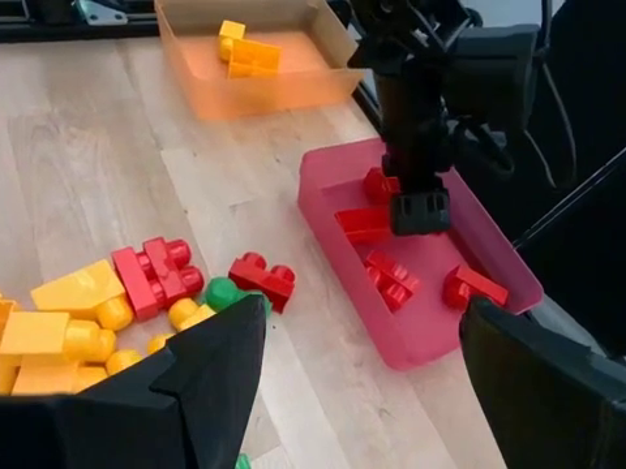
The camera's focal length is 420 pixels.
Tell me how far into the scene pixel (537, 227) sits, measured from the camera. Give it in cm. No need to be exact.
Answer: roughly 150 cm
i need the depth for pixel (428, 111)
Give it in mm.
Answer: roughly 364 mm
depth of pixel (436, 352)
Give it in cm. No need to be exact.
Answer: roughly 44 cm
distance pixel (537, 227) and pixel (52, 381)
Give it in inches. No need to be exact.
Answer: roughly 61 in
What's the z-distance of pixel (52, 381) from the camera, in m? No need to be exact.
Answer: roughly 0.32 m
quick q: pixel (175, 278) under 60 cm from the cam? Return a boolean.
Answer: true
